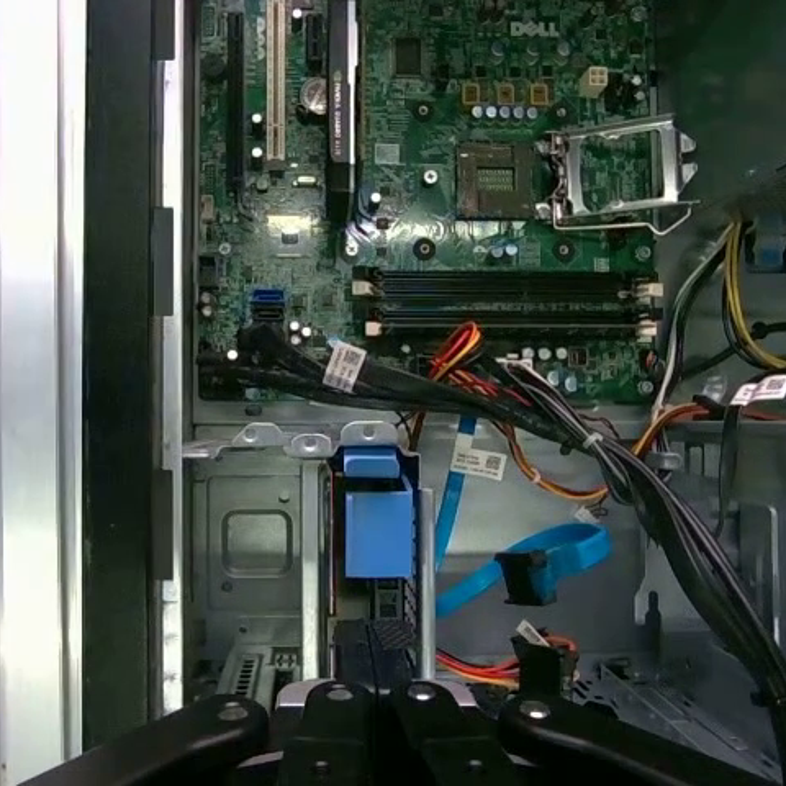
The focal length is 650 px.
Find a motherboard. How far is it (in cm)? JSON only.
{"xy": [390, 148], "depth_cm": 34.7}
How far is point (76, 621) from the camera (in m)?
0.354
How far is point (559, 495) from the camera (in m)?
0.359
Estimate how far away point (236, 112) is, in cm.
33.7
